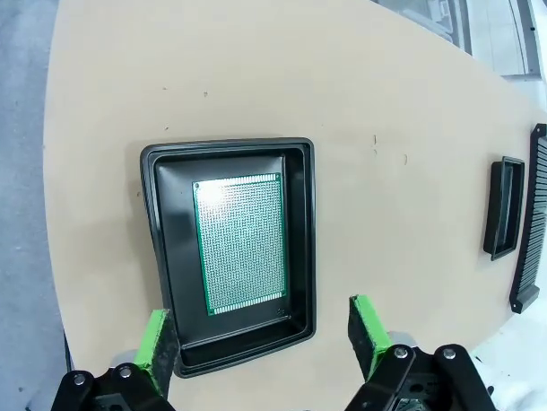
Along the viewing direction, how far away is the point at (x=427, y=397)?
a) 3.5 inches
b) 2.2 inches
a
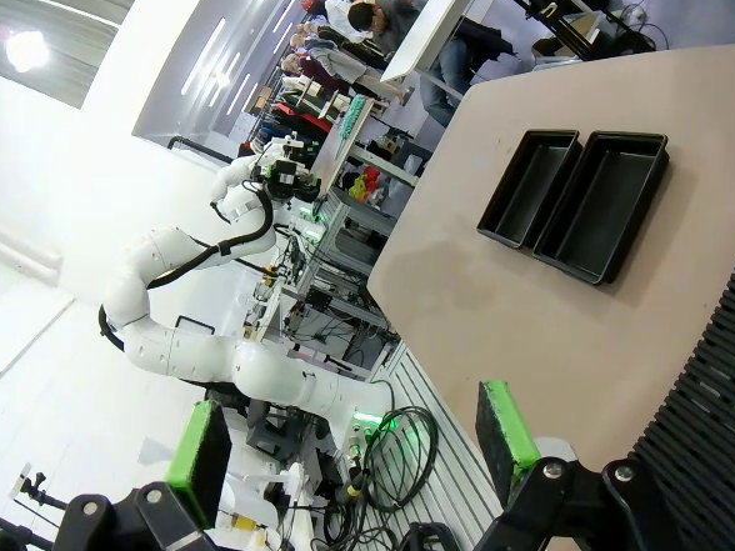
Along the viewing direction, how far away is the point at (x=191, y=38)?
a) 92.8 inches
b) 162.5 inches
b
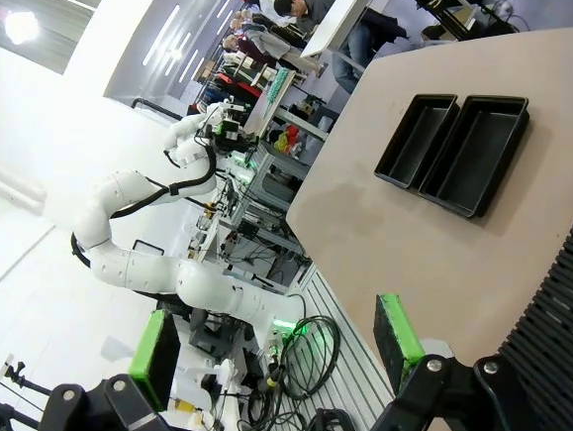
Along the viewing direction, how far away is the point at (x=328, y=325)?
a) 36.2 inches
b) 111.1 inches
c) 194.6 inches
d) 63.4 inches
a
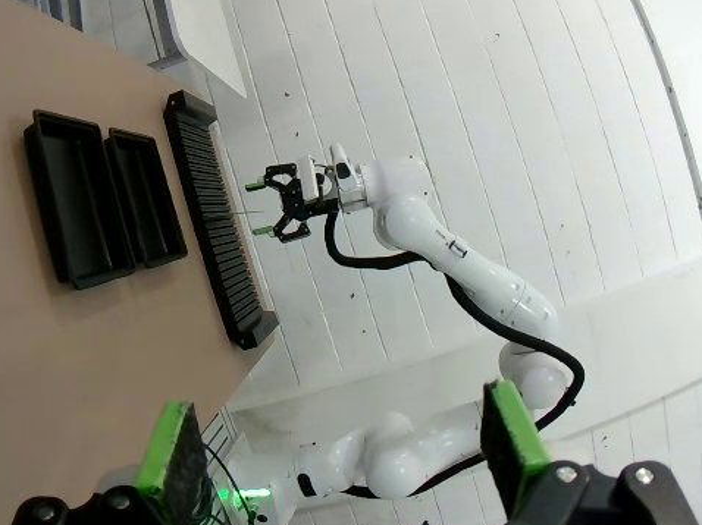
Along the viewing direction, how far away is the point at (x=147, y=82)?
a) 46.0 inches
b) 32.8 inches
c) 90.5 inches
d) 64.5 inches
b
